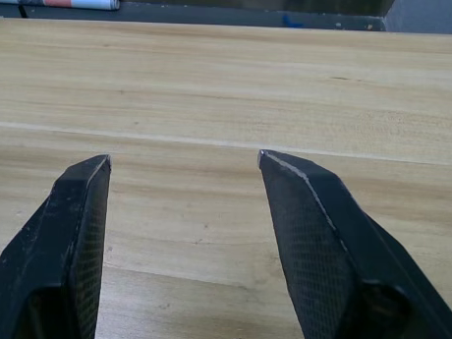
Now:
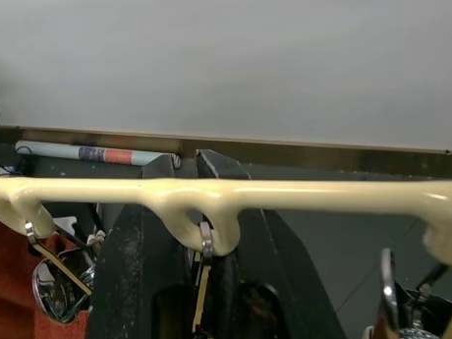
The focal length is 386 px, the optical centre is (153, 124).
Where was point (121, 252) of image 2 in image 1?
on the gripper
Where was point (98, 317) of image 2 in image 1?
on the gripper
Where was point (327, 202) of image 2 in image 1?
moved
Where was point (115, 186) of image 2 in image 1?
moved
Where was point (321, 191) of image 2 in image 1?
moved
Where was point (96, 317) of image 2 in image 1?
on the gripper
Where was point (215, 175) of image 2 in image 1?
on the gripper
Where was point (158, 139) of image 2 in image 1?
out of view
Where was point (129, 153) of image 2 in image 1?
out of view
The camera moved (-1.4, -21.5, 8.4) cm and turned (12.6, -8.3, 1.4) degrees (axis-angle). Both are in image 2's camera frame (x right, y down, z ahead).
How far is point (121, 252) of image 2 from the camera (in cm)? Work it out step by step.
Same point in image 1: it moves with the camera, so can't triangulate
Depth: about 6.5 cm
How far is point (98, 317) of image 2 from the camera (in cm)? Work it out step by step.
Same point in image 1: it moves with the camera, so can't triangulate
Depth: about 5.8 cm
